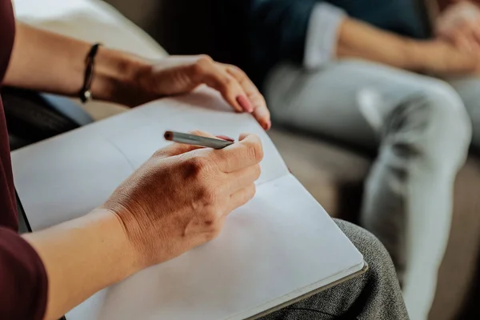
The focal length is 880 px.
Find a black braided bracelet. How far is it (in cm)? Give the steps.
Position in the image: (89, 74)
Endpoints: (83, 102), (95, 43)
Size in pixels = √((95 − 83)² + (102 − 43)²) = 60 px
Physical size ≈ 5.9 cm
Distance from the camera = focal length × physical size / size in pixels = 880 × 5.9 / 60 = 86.5 cm
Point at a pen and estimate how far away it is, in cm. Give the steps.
Position in the image: (196, 140)
Endpoints: (164, 135), (232, 143)
Size in pixels = √((232 − 164)² + (143 − 135)²) = 68 px
Physical size ≈ 5.2 cm
Distance from the camera = focal length × physical size / size in pixels = 880 × 5.2 / 68 = 67.3 cm
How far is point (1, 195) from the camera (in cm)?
67.1
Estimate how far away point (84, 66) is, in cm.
84.9
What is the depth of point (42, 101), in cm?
83.8
